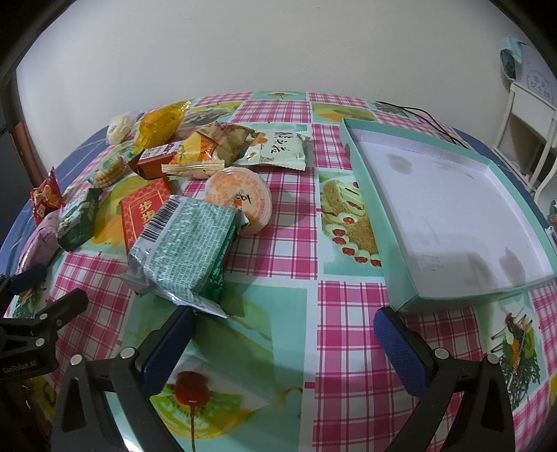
| the spot at pixel 393,348 z-depth (centimetres) | 8.0 |
| foreground pick, the green-white packet @ 190,252 vs the spot at pixel 359,156 | green-white packet @ 190,252 |
| camera range gap the spot at pixel 292,205 over the spot at pixel 189,222 (centimetres) | 5.2 |
| distant one of the spot at pixel 253,351, the spot at pixel 312,112 | spot at pixel 312,112 |
| measured distance the green-white packet @ 190,252 to the spot at pixel 189,222 (centimetres) | 2.0 |
| the spot at pixel 429,283 depth value (centimetres) | 11.9 |
| the spot at pixel 393,348 distance from the spot at pixel 292,205 (centimetres) | 12.4 |
